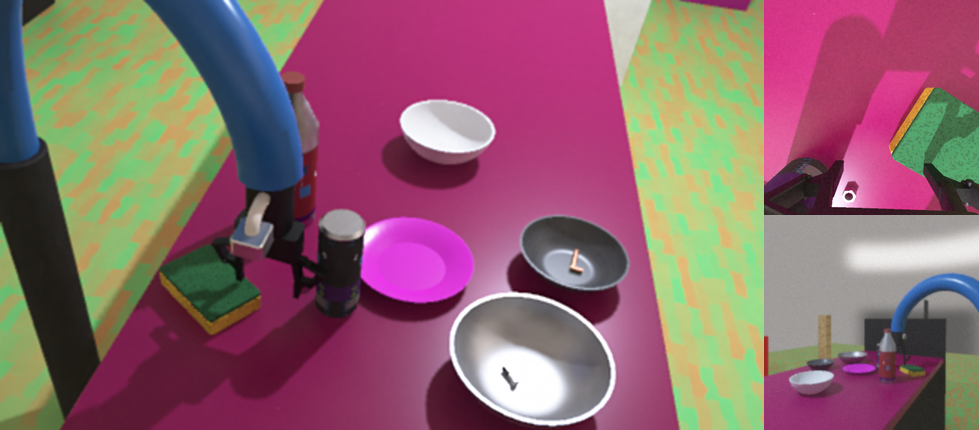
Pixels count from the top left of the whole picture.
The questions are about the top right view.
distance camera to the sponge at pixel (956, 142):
13.1cm
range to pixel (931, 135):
13.1cm
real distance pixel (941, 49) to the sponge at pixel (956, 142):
8.9cm
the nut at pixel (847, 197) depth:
16.5cm
